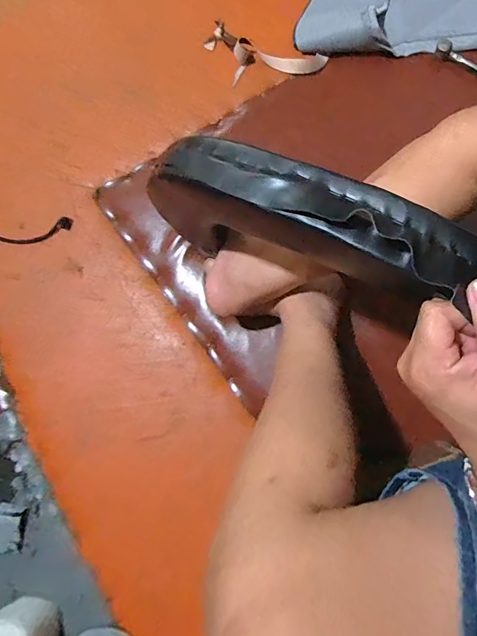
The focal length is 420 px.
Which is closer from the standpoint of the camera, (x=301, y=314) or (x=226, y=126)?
(x=301, y=314)

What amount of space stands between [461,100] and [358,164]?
0.759ft

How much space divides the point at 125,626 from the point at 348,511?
481mm

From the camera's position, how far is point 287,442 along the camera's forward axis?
40.7cm

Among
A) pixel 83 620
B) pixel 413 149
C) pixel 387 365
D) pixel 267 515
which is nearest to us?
pixel 267 515

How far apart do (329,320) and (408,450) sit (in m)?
0.227

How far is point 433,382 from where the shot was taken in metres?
0.276

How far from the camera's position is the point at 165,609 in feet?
2.225

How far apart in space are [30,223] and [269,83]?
0.484 meters

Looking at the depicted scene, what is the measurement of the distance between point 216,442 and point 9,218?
1.624ft

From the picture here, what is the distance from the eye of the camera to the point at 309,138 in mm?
714

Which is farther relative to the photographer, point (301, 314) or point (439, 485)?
point (301, 314)

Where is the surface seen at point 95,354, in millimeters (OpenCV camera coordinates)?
(-212, 43, 718)

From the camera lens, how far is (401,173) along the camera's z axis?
469mm

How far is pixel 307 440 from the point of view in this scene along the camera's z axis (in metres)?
0.411

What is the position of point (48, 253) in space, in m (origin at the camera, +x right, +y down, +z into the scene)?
(-0.303, -0.117, 0.735)

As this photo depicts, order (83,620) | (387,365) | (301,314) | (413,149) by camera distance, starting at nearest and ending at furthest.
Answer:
(413,149)
(301,314)
(387,365)
(83,620)

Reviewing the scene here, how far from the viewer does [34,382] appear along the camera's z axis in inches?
28.76

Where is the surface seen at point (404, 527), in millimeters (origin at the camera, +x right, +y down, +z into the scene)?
(130, 154, 341)

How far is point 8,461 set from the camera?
2.319 feet

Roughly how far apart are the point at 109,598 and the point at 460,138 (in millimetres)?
770

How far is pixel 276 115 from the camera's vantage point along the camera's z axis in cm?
70.7

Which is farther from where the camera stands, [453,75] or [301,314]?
[453,75]
